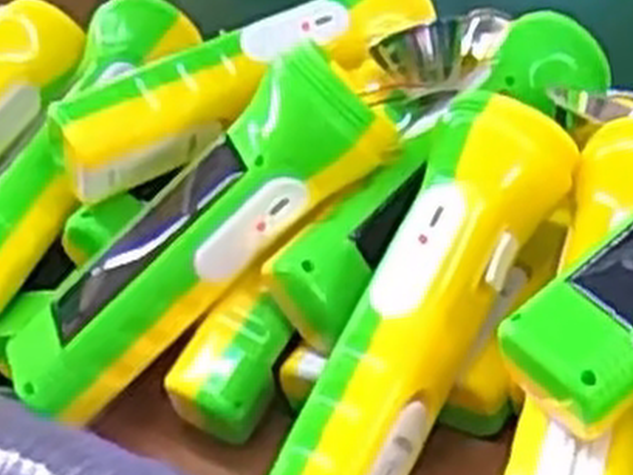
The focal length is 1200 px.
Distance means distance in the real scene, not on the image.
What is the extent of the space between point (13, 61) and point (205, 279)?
192 millimetres

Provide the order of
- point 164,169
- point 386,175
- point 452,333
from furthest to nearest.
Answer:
point 164,169 > point 386,175 > point 452,333

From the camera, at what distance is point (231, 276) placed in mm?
440

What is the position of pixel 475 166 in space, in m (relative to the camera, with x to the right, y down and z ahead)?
(0.053, -0.024, 0.399)

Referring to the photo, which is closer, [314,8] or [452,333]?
[452,333]

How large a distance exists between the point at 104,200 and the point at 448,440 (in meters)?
0.163

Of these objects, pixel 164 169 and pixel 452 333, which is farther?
pixel 164 169

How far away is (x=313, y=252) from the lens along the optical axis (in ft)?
1.377

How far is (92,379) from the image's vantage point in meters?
0.443

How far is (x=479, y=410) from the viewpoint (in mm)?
424

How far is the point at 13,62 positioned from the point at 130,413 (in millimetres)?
185

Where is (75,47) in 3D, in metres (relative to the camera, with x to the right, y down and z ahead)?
(-0.110, -0.088, 0.578)

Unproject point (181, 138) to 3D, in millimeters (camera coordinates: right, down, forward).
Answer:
(-50, -38, 470)

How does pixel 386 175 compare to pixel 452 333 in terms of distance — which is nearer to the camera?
pixel 452 333

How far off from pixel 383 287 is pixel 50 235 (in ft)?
0.554

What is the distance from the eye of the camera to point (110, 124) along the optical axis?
1.503 feet

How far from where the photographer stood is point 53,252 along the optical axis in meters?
0.508

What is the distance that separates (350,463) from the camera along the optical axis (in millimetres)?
378

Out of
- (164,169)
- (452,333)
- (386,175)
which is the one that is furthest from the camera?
(164,169)

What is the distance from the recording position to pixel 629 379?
1.095 feet

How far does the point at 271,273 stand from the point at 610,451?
0.464 feet

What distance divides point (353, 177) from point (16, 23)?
0.229 m

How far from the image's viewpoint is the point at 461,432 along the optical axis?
0.436 metres
